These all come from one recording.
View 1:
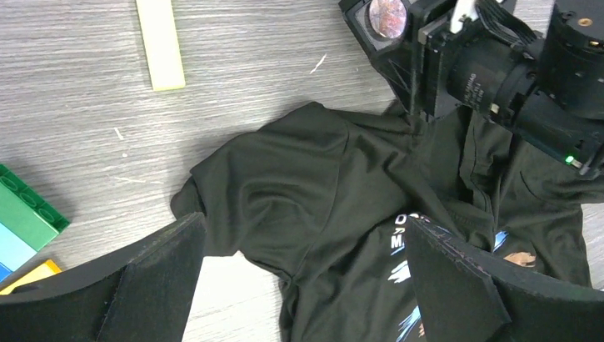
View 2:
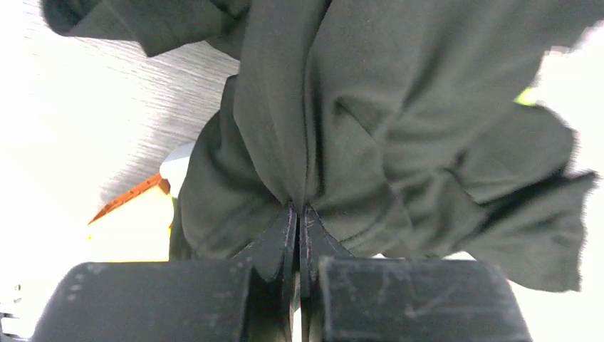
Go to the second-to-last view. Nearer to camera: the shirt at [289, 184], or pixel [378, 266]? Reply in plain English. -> It's the shirt at [289, 184].
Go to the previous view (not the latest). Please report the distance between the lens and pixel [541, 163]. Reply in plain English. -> Around 0.452 meters.
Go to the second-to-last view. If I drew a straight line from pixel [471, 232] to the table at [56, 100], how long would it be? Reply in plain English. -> Close to 0.392 meters.
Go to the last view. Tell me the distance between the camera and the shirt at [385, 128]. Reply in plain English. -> I'd say 0.159 meters.
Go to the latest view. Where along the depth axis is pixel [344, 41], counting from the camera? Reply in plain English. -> About 0.136 meters.
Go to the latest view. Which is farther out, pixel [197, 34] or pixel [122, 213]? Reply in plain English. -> The farther one is pixel [122, 213].
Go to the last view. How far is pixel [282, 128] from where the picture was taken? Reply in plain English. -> It's about 0.137 meters away.
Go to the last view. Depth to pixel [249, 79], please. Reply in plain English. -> Depth: 0.146 meters.
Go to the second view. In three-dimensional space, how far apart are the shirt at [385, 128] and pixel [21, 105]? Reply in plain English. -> Close to 0.232 meters.
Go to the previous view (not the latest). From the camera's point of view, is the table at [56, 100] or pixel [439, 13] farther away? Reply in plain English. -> That's the table at [56, 100].
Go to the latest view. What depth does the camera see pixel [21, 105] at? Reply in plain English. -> Pixel [21, 105] sits about 0.200 meters away.
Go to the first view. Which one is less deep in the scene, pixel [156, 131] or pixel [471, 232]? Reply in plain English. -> That would be pixel [156, 131].
